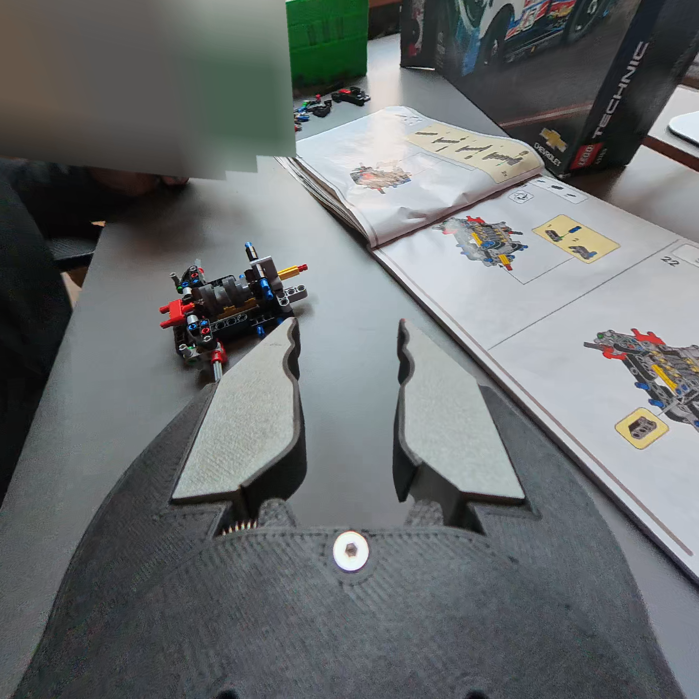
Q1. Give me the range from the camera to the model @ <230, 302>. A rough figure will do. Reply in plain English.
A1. Looking through the camera, the model @ <230, 302> is about 9 in away.

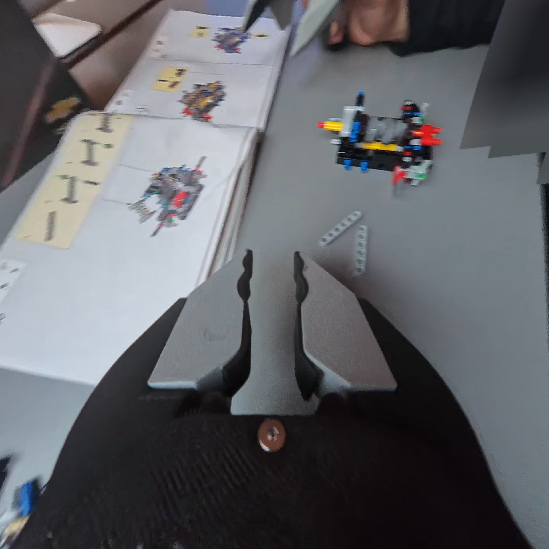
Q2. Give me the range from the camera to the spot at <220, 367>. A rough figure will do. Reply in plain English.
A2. Looking through the camera, the spot at <220, 367> is about 3 in away.

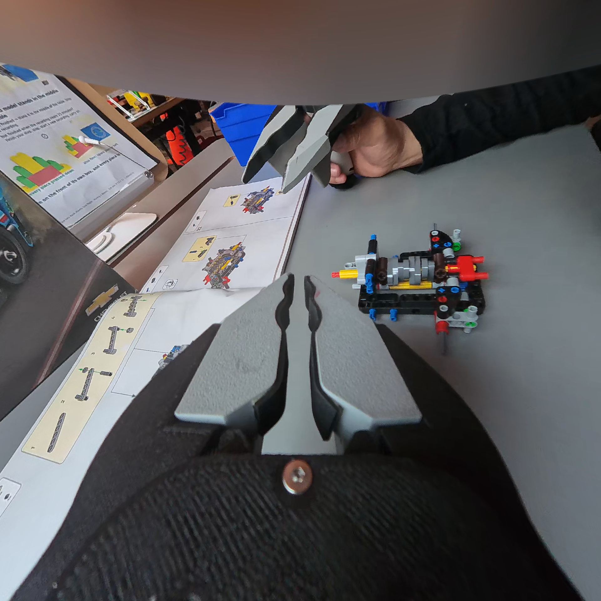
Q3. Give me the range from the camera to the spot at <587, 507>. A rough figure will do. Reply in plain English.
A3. Looking through the camera, the spot at <587, 507> is about 4 in away.

